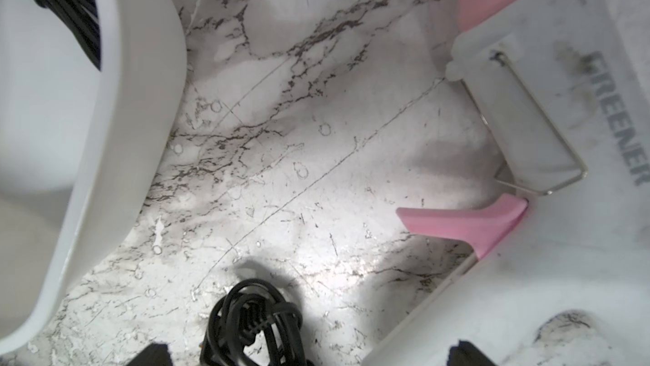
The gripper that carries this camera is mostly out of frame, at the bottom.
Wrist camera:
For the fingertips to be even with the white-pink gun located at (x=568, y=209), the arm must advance 3 centimeters.
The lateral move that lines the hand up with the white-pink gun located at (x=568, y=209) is 9 centimeters to the right.
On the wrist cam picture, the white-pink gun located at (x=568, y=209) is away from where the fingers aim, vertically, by 4 centimeters up.
